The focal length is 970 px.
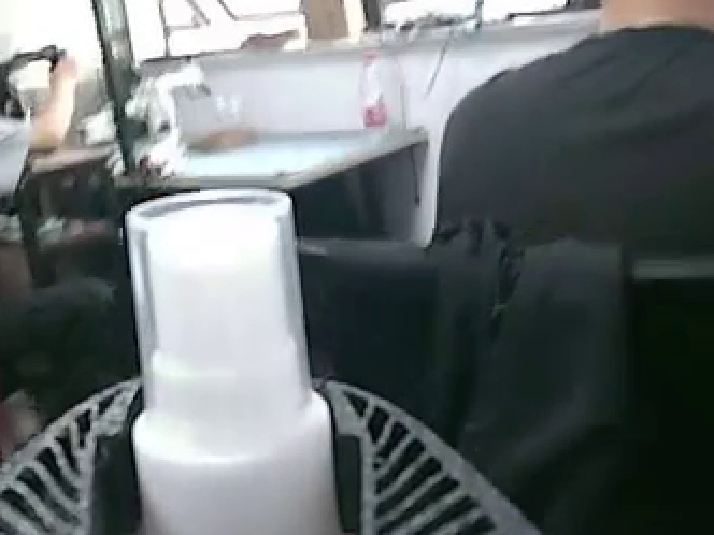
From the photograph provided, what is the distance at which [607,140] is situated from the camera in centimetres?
66.1

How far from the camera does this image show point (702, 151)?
2.035 feet

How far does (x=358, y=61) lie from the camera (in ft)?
8.348

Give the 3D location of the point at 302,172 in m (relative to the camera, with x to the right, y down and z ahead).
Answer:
(-0.121, -0.209, 2.124)

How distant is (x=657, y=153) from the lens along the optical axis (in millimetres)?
636

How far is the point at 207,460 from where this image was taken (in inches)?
4.51

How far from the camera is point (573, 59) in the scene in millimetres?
713

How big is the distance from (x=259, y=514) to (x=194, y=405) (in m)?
0.015

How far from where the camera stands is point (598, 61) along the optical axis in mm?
698

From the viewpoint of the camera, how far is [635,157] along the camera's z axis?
644mm

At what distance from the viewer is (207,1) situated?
2.923 meters

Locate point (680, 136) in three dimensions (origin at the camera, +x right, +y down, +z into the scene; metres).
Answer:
(0.208, -0.085, 0.632)

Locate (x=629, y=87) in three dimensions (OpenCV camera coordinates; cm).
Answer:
(18.6, -12.4, 67.0)

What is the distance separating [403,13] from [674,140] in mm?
1961
